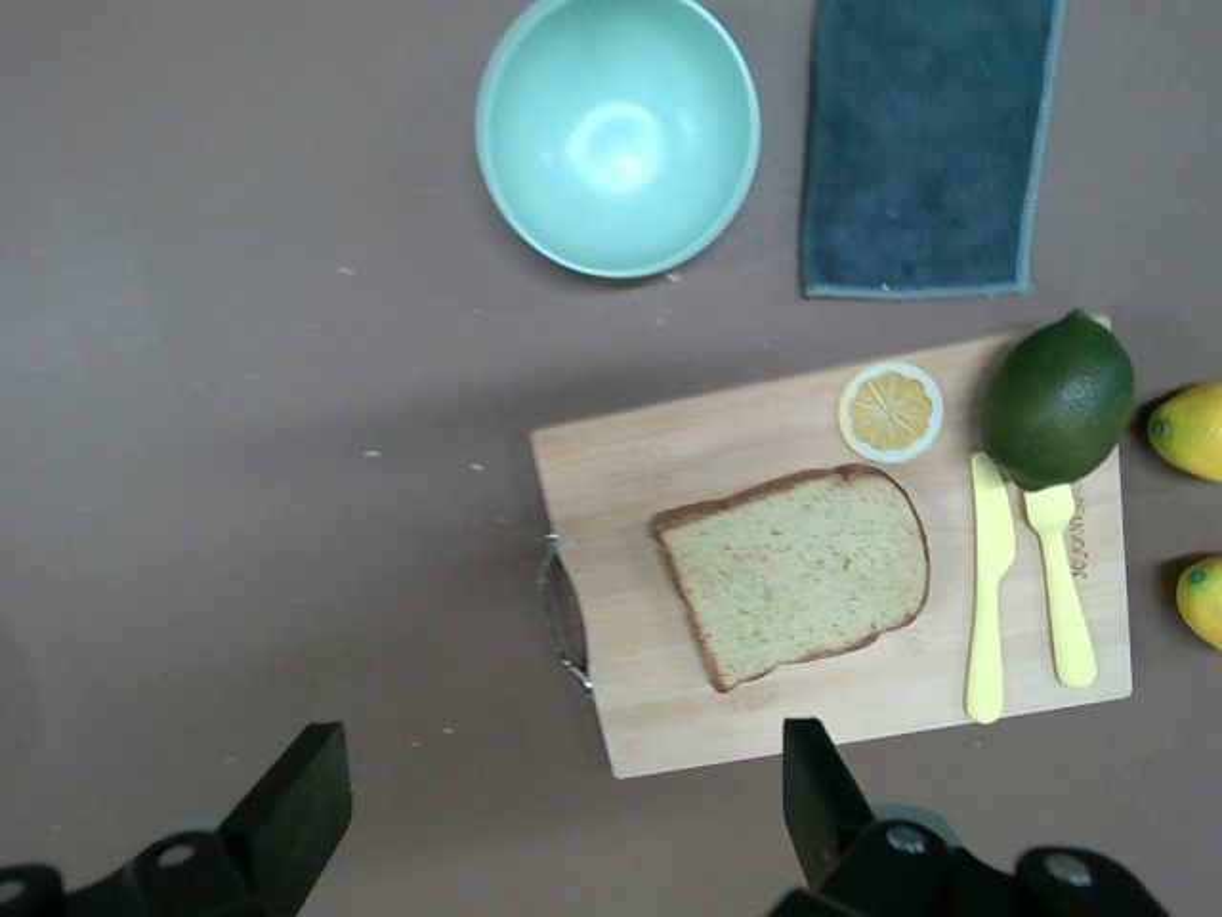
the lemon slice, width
Approx. 5.9 centimeters.
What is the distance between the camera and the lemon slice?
Approx. 41.9 centimeters.
